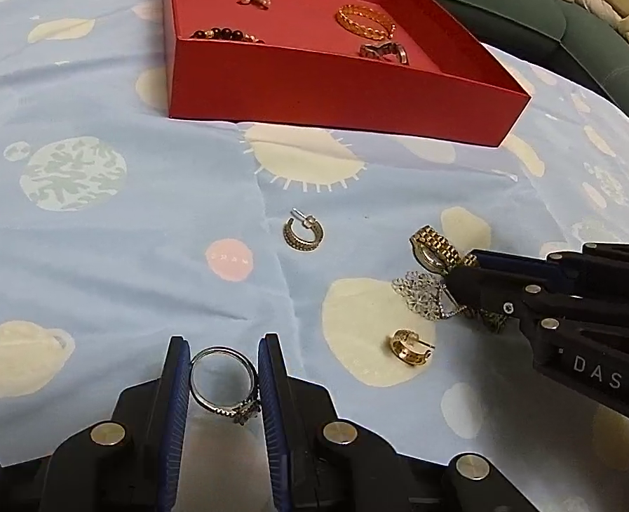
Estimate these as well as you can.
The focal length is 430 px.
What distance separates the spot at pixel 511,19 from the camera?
about 95.0 cm

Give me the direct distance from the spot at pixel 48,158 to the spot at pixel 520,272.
about 23.1 cm

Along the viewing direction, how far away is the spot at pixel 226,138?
about 21.1 cm

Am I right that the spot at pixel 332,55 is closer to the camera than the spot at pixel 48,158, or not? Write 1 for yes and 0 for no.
0

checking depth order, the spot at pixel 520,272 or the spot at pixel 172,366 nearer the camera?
the spot at pixel 172,366

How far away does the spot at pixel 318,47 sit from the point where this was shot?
about 31.2 cm

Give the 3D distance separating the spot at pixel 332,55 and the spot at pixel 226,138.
about 7.0 cm

